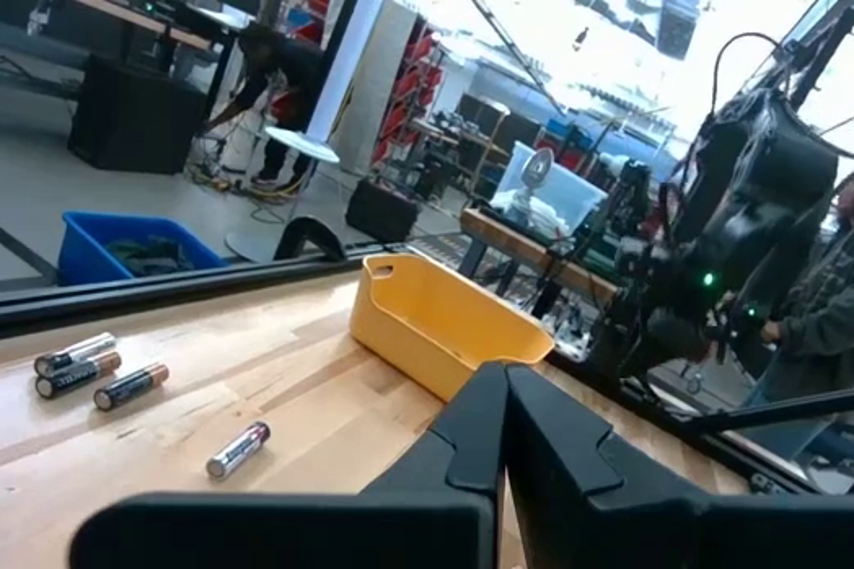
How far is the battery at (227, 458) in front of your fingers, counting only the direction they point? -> roughly 0.161 m
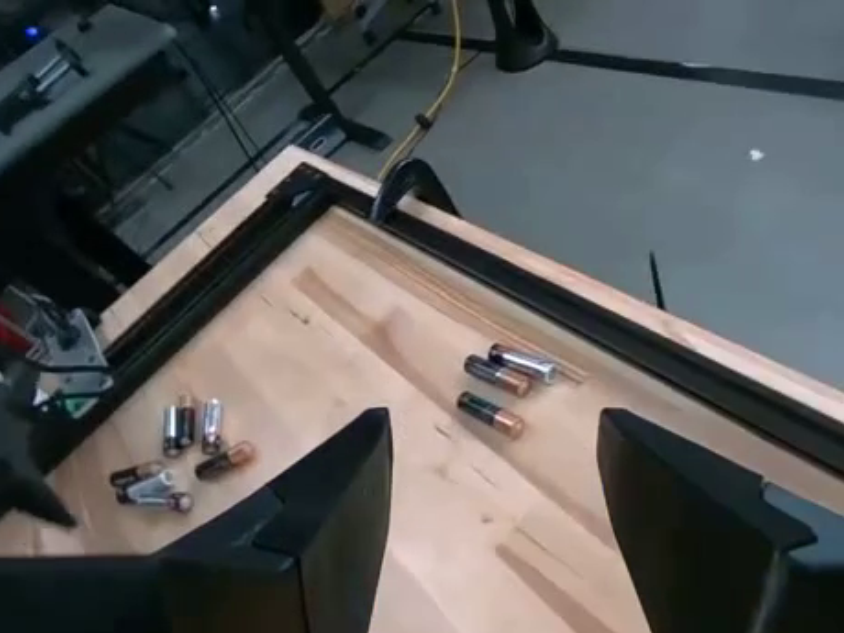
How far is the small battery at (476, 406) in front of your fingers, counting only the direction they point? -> roughly 0.256 m
